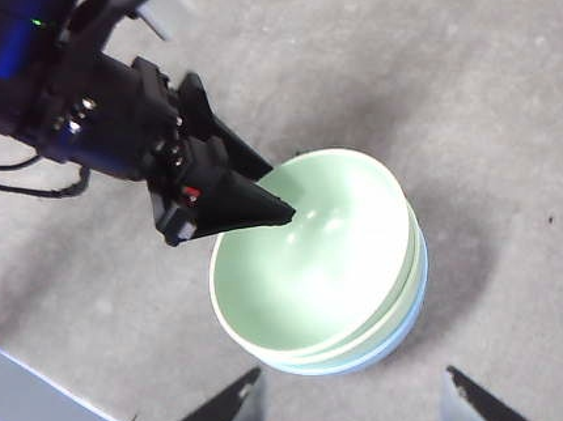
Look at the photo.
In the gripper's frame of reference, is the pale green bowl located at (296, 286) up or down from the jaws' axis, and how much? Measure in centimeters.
It's 8.9 centimeters down in the gripper's frame.

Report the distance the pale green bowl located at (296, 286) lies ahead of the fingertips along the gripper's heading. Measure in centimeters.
Estimated 26.4 centimeters.

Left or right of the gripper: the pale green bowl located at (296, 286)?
Looks like left.

